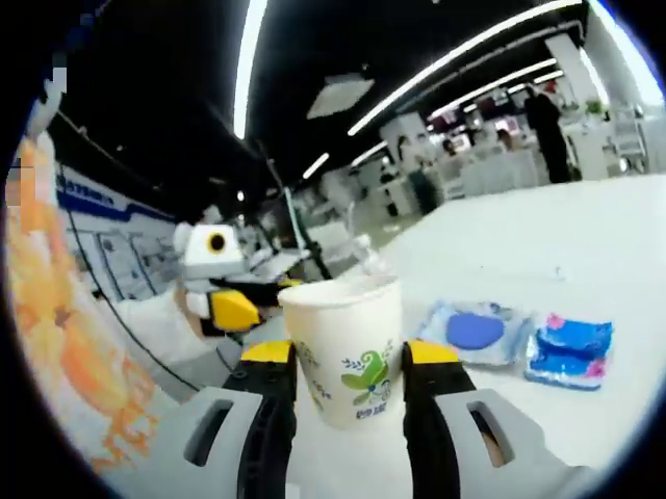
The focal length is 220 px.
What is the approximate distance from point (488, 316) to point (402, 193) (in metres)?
4.218

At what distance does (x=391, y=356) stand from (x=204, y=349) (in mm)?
253

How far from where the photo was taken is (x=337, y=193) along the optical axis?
205.02 inches

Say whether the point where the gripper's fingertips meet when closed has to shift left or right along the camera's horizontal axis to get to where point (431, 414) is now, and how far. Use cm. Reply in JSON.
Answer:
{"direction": "right", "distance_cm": 1.6}

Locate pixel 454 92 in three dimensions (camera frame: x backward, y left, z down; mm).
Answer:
(-3393, -2304, -3197)

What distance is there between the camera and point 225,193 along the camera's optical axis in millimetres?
4085

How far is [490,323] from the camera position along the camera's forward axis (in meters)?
0.280

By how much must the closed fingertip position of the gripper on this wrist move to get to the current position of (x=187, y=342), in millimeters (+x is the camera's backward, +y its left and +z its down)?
(-72, 203, 66)

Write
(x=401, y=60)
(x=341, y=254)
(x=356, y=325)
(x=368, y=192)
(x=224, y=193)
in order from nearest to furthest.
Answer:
(x=356, y=325)
(x=341, y=254)
(x=401, y=60)
(x=224, y=193)
(x=368, y=192)

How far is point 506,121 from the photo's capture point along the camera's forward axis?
2.096 m

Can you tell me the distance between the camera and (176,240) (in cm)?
21.5

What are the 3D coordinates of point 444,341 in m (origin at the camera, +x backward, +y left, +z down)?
(-0.309, -0.164, 0.160)

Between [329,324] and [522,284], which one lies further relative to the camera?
[522,284]

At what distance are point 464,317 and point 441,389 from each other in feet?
1.080

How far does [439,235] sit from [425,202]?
3193 millimetres

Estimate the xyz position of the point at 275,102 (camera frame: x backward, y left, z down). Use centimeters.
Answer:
(-270.2, 103.9, -212.8)

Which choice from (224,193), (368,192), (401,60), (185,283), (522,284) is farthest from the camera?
(368,192)

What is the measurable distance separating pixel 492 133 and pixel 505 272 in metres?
3.166

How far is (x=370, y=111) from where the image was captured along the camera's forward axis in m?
4.028

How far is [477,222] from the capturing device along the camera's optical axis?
26.78 inches

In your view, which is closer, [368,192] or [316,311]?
[316,311]

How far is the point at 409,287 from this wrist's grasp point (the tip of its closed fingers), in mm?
445

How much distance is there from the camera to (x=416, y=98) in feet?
12.243

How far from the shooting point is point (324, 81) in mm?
2516

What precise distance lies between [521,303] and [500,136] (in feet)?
9.253

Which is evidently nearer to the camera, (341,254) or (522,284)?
(522,284)

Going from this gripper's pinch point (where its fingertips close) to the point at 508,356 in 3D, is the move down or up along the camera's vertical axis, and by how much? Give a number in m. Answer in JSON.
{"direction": "down", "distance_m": 0.092}
